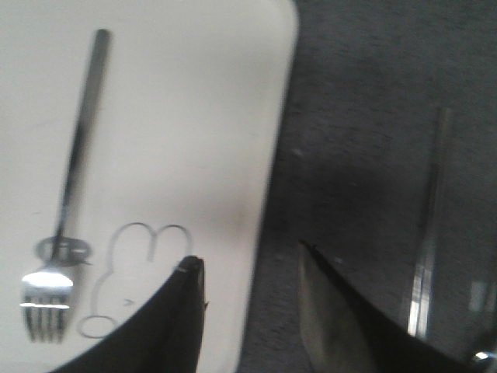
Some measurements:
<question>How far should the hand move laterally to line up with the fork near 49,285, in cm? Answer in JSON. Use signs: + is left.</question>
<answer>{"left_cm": 11.8}</answer>
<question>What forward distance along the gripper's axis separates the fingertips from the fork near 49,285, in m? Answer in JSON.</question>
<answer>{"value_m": 0.090}</answer>
